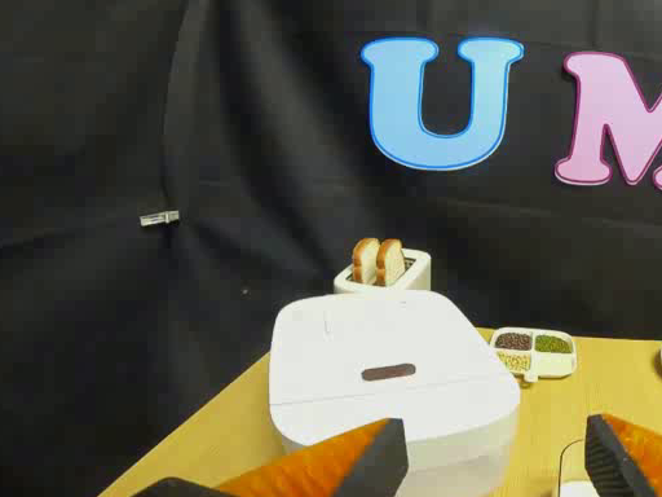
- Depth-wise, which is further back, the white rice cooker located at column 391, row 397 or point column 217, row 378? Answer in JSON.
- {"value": "point column 217, row 378"}
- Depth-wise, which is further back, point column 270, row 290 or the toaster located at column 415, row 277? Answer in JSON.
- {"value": "point column 270, row 290"}
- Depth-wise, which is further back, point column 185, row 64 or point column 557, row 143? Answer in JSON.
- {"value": "point column 185, row 64"}
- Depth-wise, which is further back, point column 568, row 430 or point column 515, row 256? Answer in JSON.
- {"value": "point column 515, row 256"}
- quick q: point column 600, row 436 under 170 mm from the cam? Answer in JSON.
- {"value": true}
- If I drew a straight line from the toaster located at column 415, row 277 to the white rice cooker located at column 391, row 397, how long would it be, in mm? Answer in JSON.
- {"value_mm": 407}
